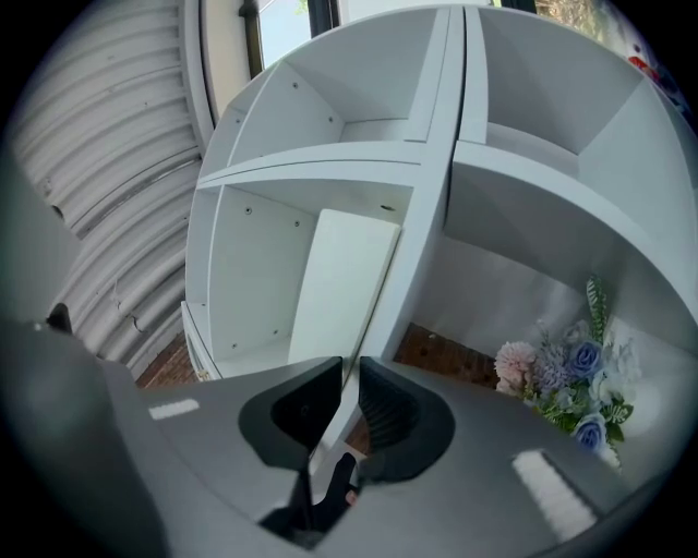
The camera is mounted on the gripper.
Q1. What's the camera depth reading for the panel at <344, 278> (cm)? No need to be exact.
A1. That's 11cm.

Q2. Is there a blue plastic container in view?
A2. No

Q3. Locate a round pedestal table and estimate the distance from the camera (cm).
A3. I don't see a round pedestal table.

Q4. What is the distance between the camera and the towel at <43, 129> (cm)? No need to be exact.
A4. This photo doesn't show any towel.

